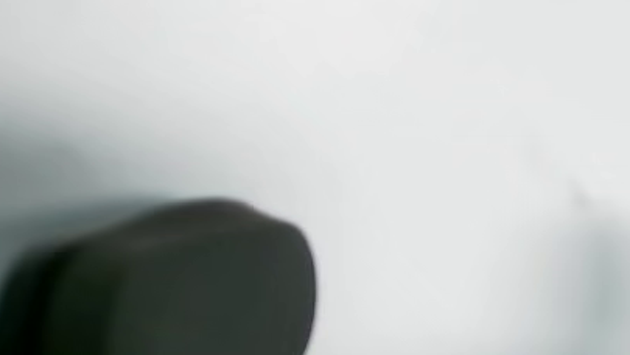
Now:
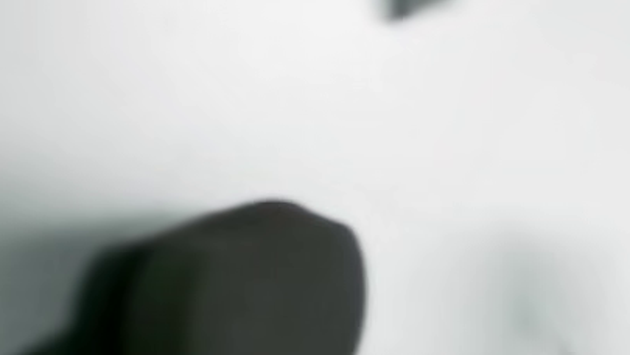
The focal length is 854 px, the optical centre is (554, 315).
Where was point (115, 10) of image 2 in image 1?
out of view
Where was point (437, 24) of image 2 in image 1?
out of view
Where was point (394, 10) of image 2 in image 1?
out of view
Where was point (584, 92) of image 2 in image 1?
out of view
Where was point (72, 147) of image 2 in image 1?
out of view
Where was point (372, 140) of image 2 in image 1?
out of view
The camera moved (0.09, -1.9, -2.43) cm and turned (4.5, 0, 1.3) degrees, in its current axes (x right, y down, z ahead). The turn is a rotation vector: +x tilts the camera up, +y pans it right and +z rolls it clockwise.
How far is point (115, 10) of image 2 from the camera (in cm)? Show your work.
Match in image 1: out of view, so can't triangulate
Depth: about 11.8 cm
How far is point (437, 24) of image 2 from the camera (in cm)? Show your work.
Match in image 1: out of view, so can't triangulate
Depth: about 13.7 cm
